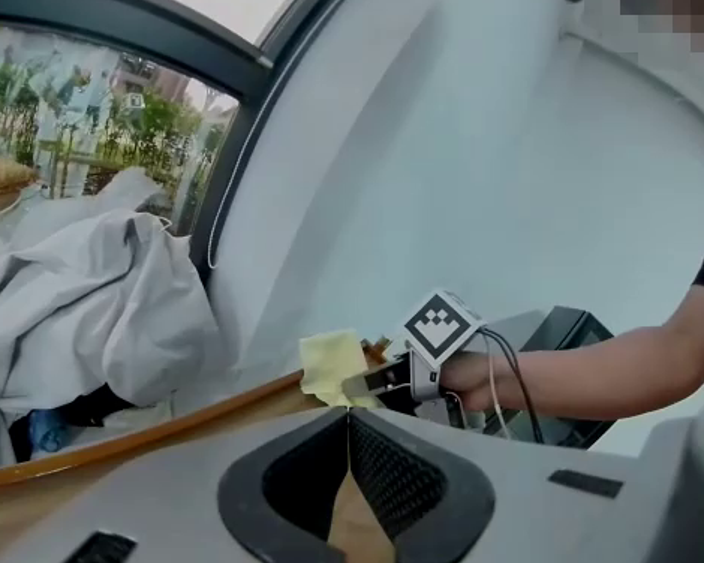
From the camera's viewpoint, the closer of the spot at pixel 276,436 and the cloth at 334,364 is the spot at pixel 276,436.
From the viewpoint, the spot at pixel 276,190 is farther than the spot at pixel 304,373 by approximately 10 cm.
The Euclidean distance from the cloth at 334,364 to the spot at pixel 131,297 measures 31 cm.
Relative to the camera, the spot at pixel 321,114 is deeper than the spot at pixel 146,250 by 5 cm.
The camera sees the spot at pixel 131,297 at a depth of 23 cm.
Seen from the camera, the spot at pixel 406,442 lies at a depth of 7 cm.
The distance from the spot at pixel 146,250 to the spot at pixel 304,373 is 32 cm.
